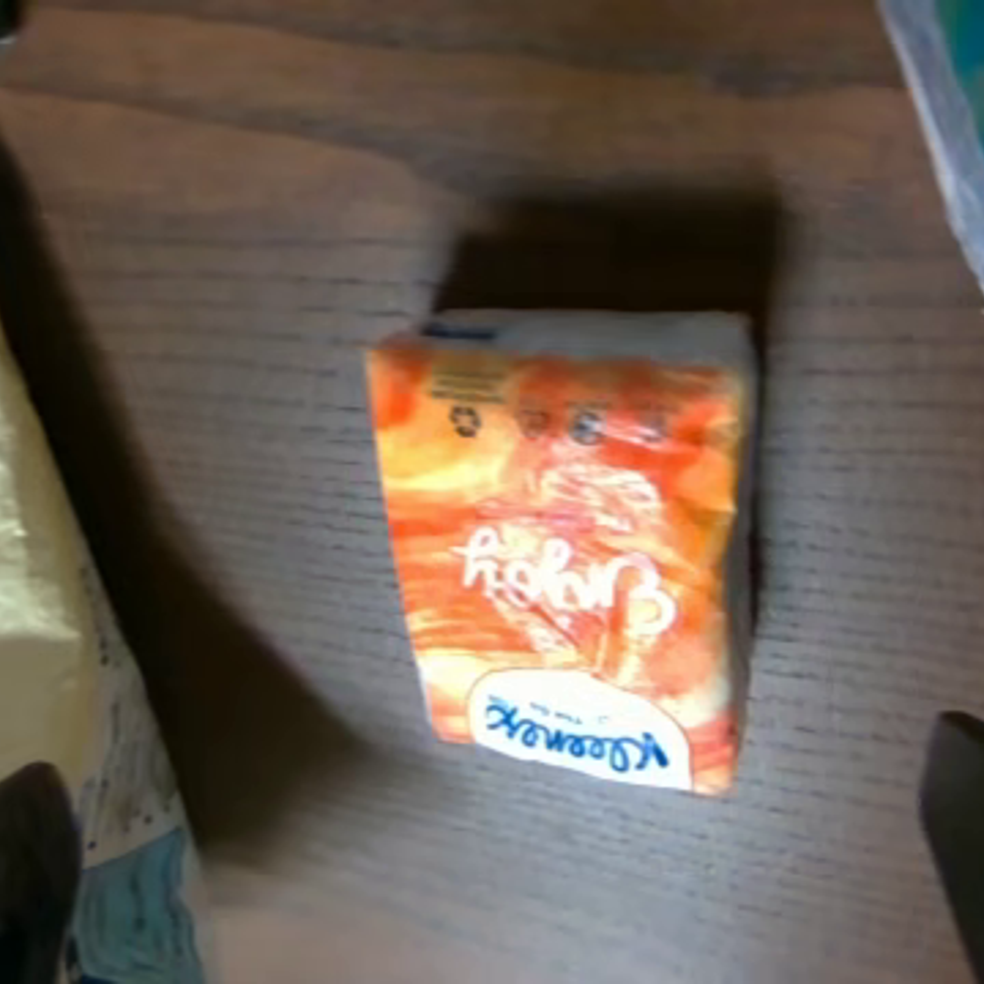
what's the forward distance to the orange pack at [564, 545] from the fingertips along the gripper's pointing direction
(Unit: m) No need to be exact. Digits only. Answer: 0.04
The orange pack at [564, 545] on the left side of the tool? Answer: no
